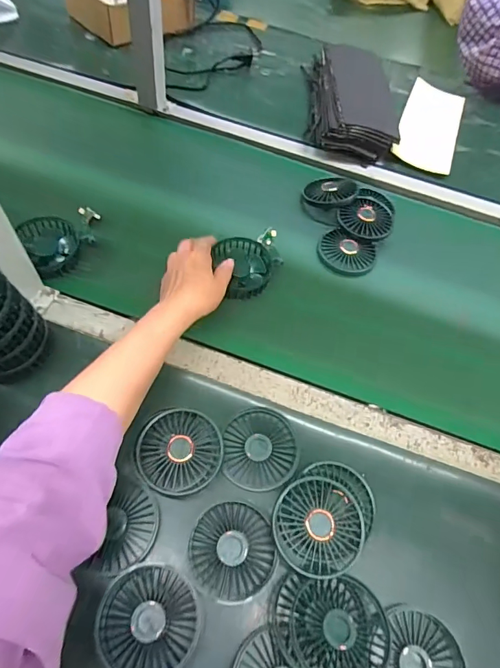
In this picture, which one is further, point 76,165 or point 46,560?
point 76,165

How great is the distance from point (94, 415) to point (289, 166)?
51.3 cm

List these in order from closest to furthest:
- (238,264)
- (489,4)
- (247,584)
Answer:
1. (247,584)
2. (238,264)
3. (489,4)

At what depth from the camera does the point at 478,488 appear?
0.469 m

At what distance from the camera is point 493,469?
0.472 m

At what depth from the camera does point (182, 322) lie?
1.479 ft

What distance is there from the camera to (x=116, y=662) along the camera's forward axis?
1.185 ft

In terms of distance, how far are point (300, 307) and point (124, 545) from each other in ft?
1.478

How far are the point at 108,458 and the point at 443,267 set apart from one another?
0.586 metres

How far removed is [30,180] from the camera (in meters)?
0.606

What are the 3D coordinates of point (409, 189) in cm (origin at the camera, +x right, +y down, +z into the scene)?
(26.4, -24.0, 70.2)

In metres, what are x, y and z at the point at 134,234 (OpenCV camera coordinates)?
(-0.168, -0.145, 0.616)

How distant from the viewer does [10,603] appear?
0.797ft

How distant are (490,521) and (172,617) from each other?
34.1 centimetres

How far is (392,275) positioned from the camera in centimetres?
70.9

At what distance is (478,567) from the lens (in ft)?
1.415

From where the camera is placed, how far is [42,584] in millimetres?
265

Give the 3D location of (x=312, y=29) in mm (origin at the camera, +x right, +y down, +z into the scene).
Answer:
(350, -1703, 2371)

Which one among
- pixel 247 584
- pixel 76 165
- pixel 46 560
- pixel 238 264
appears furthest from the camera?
pixel 76 165

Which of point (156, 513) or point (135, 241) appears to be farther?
point (135, 241)

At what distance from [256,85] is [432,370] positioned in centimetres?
63.4

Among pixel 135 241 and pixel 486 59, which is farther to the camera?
pixel 486 59

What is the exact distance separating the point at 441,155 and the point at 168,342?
608 mm
